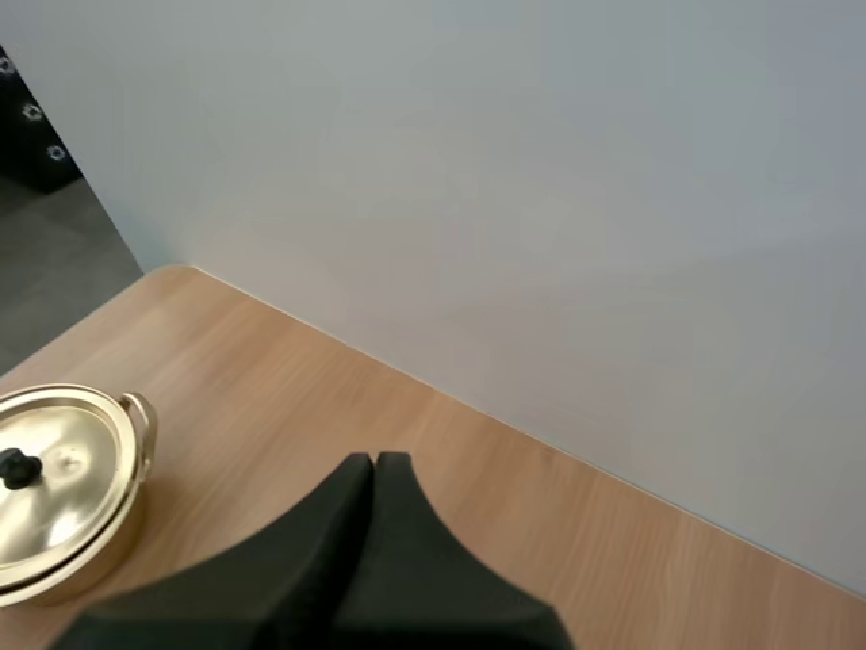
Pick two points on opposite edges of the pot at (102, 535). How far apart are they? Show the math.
Physical span ≈ 17.5 cm
Opposite edges: (78, 385), (78, 593)
Apparent span = 593 − 385 = 208 px
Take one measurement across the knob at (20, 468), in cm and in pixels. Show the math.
Physical span ≈ 2.9 cm
Opposite edges: (20, 450), (20, 488)
Apparent span = 488 − 450 = 38 px
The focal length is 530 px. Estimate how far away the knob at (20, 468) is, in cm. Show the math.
Depth = focal length × physical span / apparent span = 530 × 2.9 / 38 = 40.4 cm
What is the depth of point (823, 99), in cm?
23.1
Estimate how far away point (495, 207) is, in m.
0.37
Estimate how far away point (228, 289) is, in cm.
67.4
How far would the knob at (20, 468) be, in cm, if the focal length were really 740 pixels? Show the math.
Depth = focal length × physical span / apparent span = 740 × 2.9 / 38 = 56.5 cm
